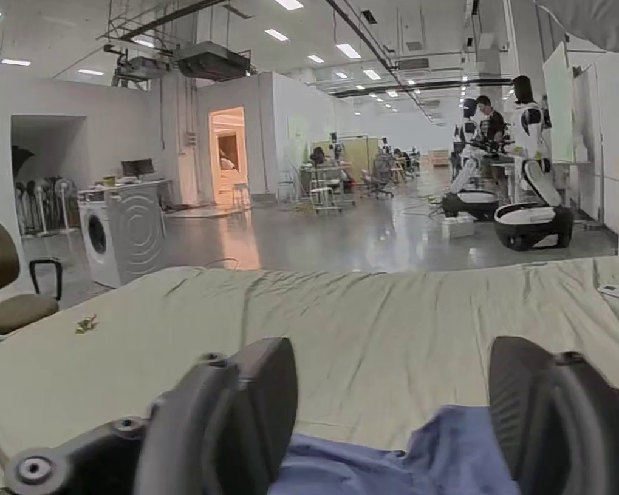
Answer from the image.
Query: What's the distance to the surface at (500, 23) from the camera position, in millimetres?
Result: 5464
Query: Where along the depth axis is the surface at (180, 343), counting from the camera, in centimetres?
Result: 87.5
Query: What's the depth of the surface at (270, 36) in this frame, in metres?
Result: 7.696
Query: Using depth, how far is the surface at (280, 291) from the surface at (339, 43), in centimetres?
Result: 777.8
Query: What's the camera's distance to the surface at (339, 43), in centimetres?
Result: 717.5
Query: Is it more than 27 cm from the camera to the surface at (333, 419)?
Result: yes
